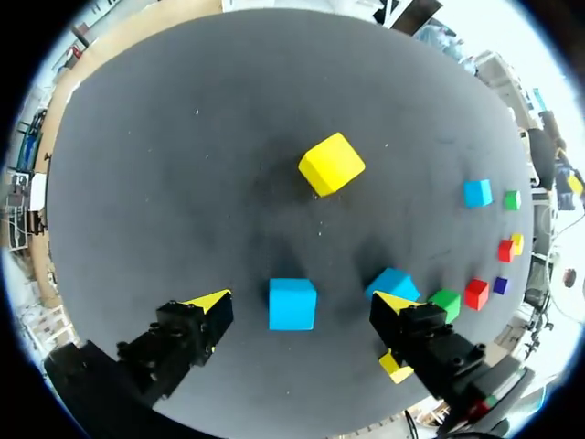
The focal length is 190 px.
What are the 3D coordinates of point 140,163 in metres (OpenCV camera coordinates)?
(-0.134, -0.050, 0.112)

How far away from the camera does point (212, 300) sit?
8.5 cm

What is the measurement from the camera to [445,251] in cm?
17.0

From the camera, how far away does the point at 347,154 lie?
0.377 ft

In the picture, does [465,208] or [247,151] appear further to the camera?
[465,208]

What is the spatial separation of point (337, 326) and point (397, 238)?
9.4cm

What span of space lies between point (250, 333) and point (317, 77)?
23.3cm

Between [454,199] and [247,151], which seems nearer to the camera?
[247,151]

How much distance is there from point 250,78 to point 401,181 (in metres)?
0.164

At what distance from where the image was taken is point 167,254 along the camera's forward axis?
0.121 metres

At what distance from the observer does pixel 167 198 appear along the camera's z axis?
0.120 m

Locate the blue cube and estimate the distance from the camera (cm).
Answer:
[292, 304], 11.3 cm

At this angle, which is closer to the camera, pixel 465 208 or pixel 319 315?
pixel 319 315

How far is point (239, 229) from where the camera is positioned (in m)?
0.134

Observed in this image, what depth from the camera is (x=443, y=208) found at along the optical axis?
0.167 metres

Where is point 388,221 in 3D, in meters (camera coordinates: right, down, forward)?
(0.076, -0.002, 0.154)

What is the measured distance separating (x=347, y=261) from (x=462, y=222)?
0.538ft

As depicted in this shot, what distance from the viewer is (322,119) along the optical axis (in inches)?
5.56
